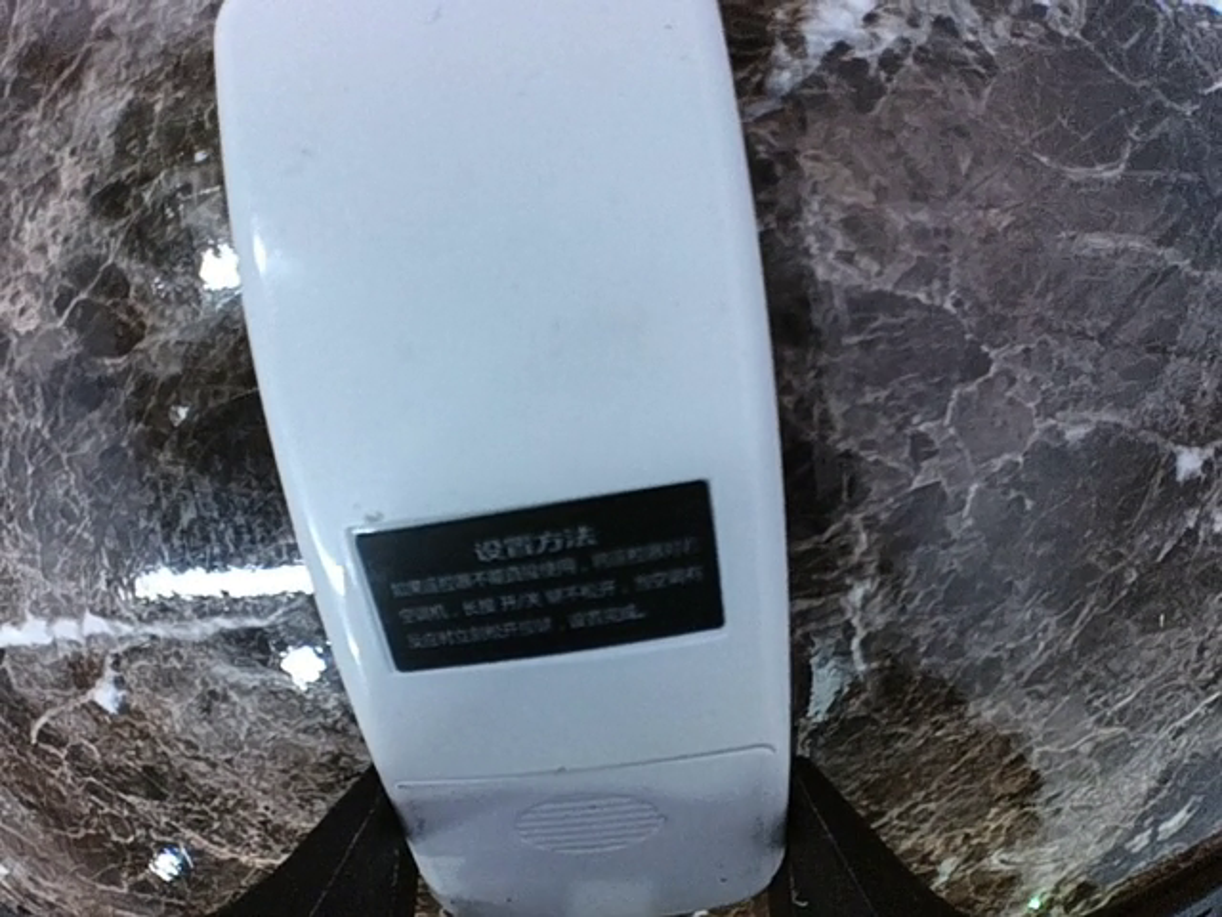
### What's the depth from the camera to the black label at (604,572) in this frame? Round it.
I'd say 7 centimeters.

